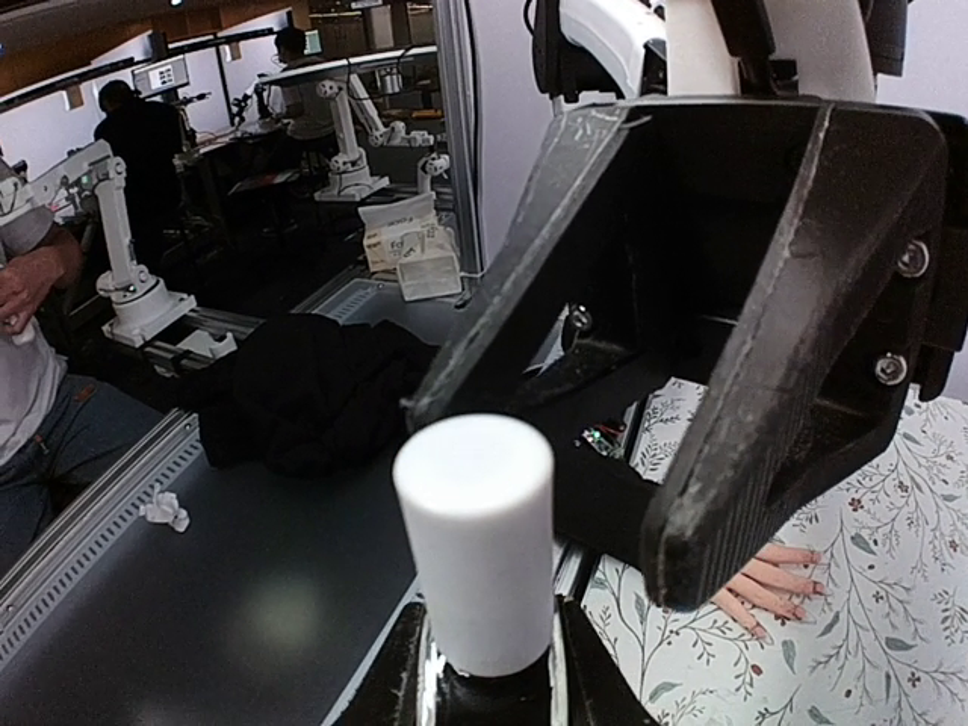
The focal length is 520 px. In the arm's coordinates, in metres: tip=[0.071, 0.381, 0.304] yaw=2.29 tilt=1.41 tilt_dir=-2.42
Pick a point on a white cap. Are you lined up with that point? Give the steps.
White cap: pixel (472, 475)
Where the gripper would land, going straight down: (492, 623)
Error right in the image ≈ 0.002 m
Error up in the image ≈ -0.018 m, after correcting for the viewing angle (in raw pixels, the point is above the landing spot)
Image right, in the arm's axes = (cos(yaw), sin(yaw)) = (cos(2.29), sin(2.29)) = (-0.659, 0.752)
Image up, in the arm's axes = (-sin(yaw), cos(yaw)) = (-0.752, -0.659)
Move = error right × image right + error up × image up = 0.002 × (-0.659, 0.752) + (-0.018) × (-0.752, -0.659) = (0.012, 0.013) m
New position = tip + move = (0.071, 0.381) + (0.012, 0.013) = (0.083, 0.394) m
Length of the move = √(0.012² + 0.013²) = 0.018 m
Lined up (within 0.02 m)? 0.018 < 0.02, so yes
